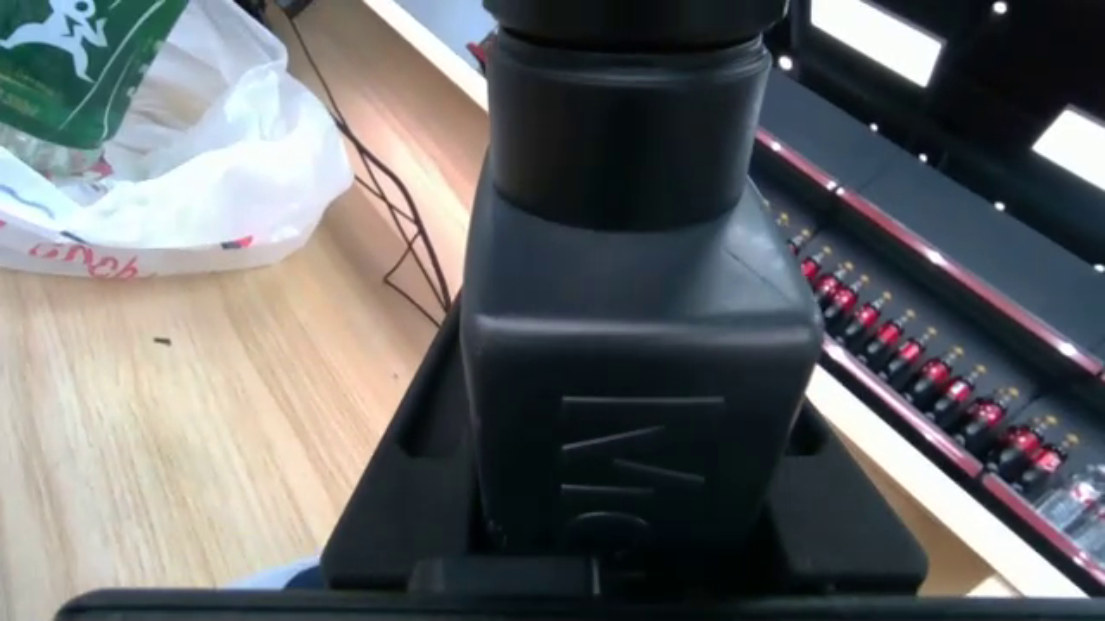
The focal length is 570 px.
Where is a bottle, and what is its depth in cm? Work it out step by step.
Location: (945, 411)
Edges: (936, 422), (983, 367)
Apparent size = √((983 - 936)² + (422 - 367)²) = 72 px
True size ≈ 21.9 cm
Depth = focal length · true size / apparent size = 570 · 21.9 / 72 = 173.4 cm
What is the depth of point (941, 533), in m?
0.298
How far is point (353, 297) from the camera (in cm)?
40.5
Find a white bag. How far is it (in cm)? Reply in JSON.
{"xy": [220, 175], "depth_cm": 22.6}
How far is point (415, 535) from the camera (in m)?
0.068
